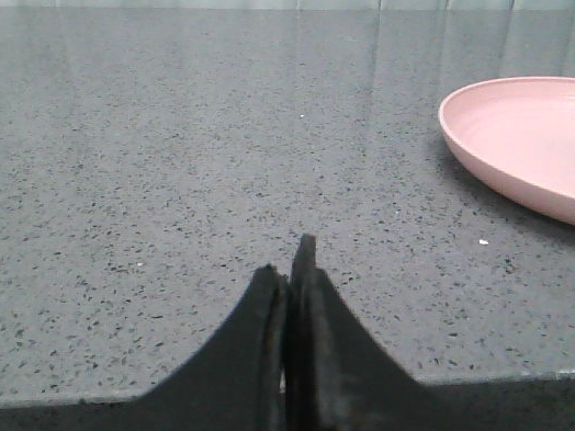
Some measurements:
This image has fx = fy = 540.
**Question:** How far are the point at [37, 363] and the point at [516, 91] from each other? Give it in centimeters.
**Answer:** 33.9 cm

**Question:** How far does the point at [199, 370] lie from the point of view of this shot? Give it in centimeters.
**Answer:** 7.7 cm

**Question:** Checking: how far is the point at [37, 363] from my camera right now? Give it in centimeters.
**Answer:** 18.9 cm

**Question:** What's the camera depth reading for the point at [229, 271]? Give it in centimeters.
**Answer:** 23.1 cm

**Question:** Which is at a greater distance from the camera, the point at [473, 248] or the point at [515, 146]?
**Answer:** The point at [515, 146]

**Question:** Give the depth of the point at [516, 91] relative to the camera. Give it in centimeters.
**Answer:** 37.6 cm

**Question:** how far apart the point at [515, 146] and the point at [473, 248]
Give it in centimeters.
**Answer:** 11.6 cm

